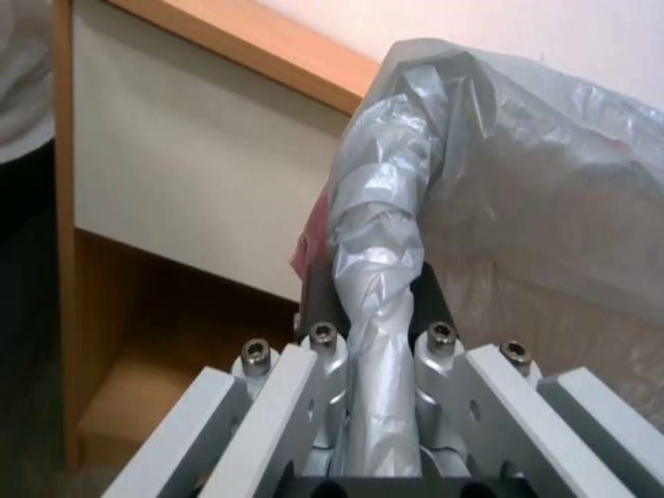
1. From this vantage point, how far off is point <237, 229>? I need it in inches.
11.3 in
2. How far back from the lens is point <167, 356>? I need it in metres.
0.495 m
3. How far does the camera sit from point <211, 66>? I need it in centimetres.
23.3 cm
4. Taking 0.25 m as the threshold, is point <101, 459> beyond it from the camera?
yep
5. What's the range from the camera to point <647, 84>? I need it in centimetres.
59.2 cm
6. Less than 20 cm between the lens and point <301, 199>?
nope
